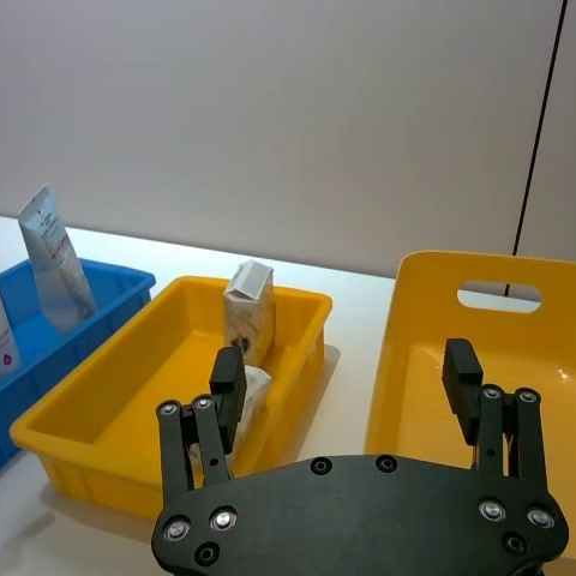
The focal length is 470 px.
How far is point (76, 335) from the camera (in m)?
0.43
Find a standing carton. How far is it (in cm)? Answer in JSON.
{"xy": [249, 310], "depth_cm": 42.0}
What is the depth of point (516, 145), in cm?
53.7
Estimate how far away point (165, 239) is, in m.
0.76
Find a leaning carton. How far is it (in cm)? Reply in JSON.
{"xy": [255, 389], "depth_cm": 31.9}
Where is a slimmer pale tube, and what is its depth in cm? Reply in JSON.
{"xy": [54, 257], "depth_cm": 45.0}
